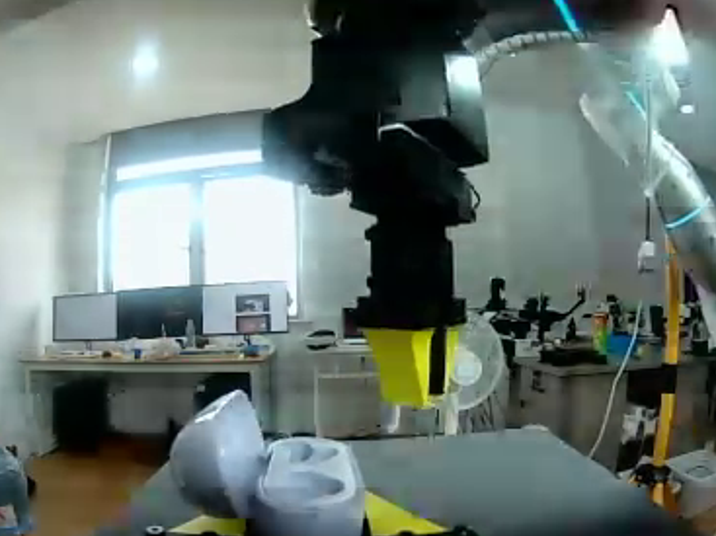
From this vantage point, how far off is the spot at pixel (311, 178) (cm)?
21 cm
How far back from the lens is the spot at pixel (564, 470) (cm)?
50 cm
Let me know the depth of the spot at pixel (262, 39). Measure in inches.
86 in
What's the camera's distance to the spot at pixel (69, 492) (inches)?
63 in
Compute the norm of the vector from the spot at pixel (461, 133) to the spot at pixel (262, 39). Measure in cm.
251 cm
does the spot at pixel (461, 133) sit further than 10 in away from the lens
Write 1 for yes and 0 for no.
0
